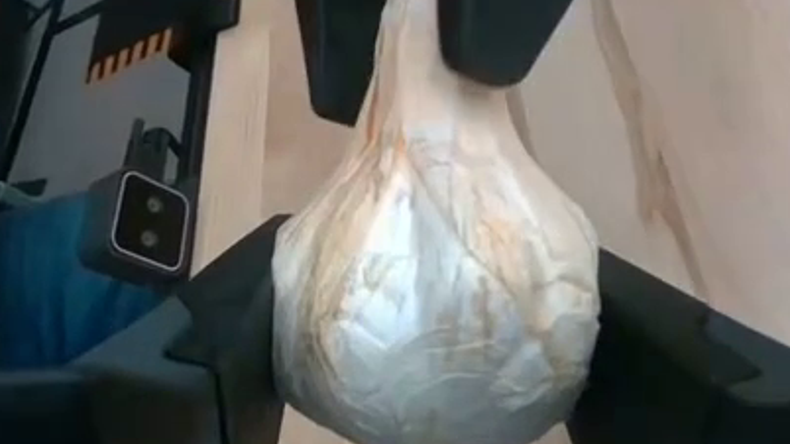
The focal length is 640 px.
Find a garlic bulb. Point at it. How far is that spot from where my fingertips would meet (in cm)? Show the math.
Where the fingertips would meet: pixel (427, 244), depth: about 10.9 cm
Garlic bulb: pixel (435, 321), depth: about 7.2 cm
Ahead = object depth - fingertip depth = 7.2 - 10.9 = -3.7 cm
Right of the fingertips: about -0.3 cm
Down from the fingertips: about 0.2 cm
Total distance = sqrt(ahead^2 + right^2 + down^2) = sqrt((-3.7)^2 + (-0.3)^2 + 0.2^2) = 3.7 cm
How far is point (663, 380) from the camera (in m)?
0.067
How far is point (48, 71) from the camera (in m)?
2.227
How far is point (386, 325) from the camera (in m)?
0.072
